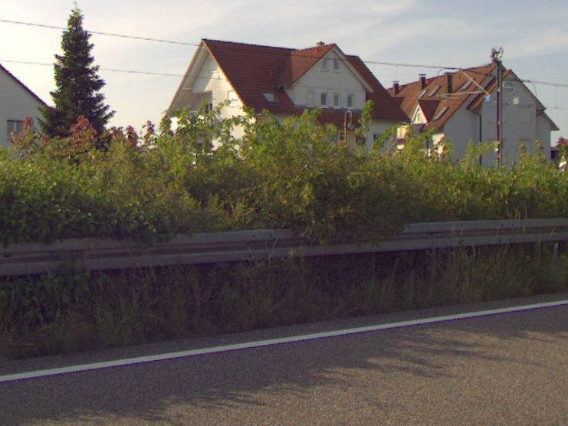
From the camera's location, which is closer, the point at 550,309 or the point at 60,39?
the point at 550,309

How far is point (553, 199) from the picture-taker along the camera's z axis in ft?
37.3

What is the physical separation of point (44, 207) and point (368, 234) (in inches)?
133

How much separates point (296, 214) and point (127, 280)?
208cm

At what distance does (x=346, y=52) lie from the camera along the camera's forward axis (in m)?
64.3

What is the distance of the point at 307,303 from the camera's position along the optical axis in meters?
7.62

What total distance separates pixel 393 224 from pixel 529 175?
13.4 ft

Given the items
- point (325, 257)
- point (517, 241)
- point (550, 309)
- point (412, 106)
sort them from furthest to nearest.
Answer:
point (412, 106) → point (517, 241) → point (325, 257) → point (550, 309)

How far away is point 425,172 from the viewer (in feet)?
36.7

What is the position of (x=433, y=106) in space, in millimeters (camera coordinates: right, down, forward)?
(13180, -9355, 71610)

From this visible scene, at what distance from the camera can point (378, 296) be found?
8.36 meters

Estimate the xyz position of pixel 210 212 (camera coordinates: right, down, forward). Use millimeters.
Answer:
(-766, -1, 7766)

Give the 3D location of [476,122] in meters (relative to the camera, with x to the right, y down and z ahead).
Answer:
(16.36, -7.69, 69.86)

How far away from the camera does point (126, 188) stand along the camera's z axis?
736cm

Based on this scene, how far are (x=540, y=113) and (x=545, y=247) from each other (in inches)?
2569

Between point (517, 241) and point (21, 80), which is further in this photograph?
point (21, 80)

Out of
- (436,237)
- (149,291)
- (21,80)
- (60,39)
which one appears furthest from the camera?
(21,80)

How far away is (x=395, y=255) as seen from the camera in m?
9.32

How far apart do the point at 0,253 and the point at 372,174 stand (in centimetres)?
430

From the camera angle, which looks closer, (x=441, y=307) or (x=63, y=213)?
(x=63, y=213)

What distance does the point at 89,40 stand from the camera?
136 ft

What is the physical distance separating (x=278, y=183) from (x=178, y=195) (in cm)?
126

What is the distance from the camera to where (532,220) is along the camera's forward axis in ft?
35.8
